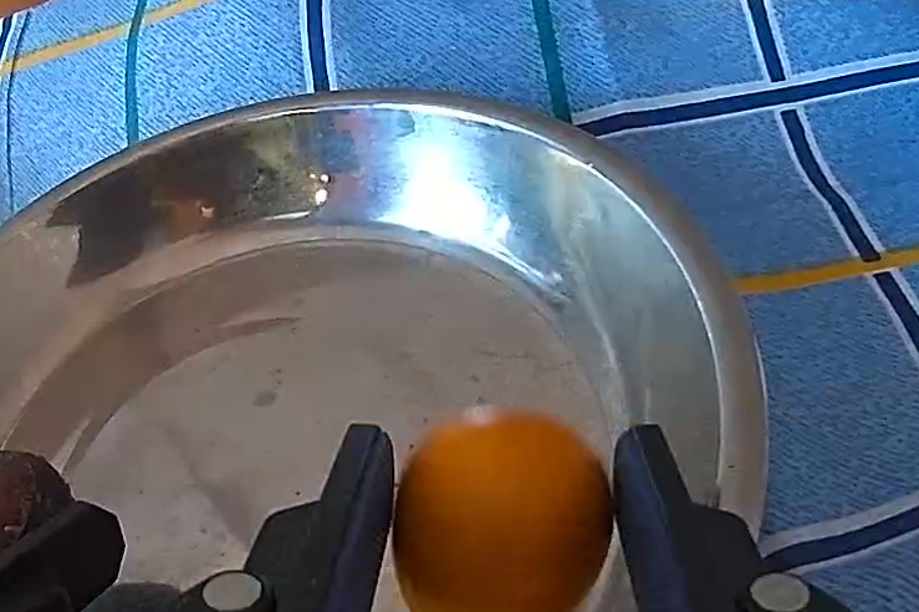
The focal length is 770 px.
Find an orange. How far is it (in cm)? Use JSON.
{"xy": [501, 530], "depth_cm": 10.2}
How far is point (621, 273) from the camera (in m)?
0.176
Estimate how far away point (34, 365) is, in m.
0.207
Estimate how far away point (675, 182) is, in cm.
23.6
